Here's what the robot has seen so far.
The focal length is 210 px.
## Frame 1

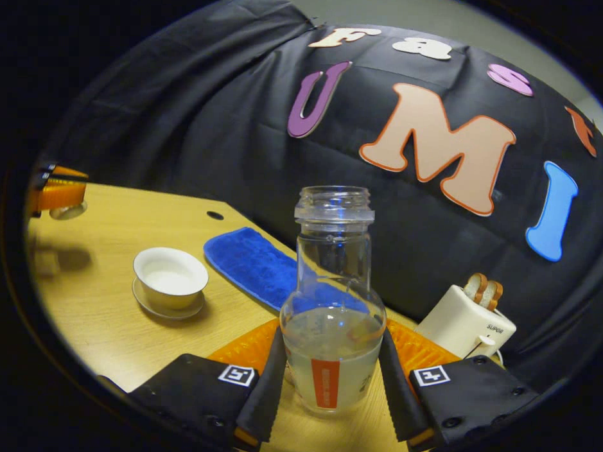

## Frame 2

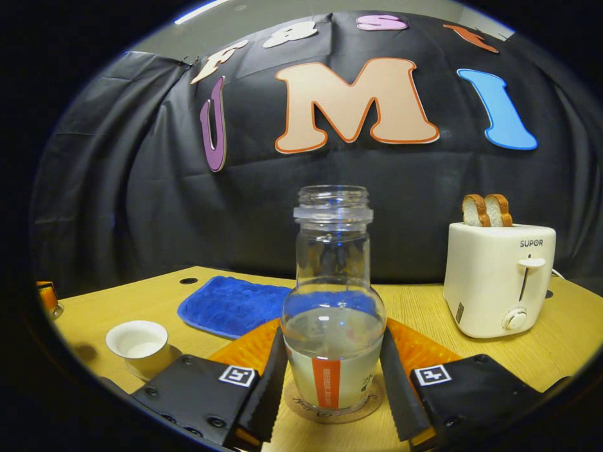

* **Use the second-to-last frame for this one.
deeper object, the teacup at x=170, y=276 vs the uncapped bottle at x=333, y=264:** The teacup.
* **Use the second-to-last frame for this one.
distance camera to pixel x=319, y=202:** 94 mm.
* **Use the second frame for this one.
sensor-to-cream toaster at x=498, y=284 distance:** 141 mm.
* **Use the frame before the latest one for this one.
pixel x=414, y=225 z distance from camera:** 441 mm.
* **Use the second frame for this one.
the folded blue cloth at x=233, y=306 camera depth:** 313 mm.
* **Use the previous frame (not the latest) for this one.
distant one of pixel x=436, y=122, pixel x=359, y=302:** Pixel x=436, y=122.
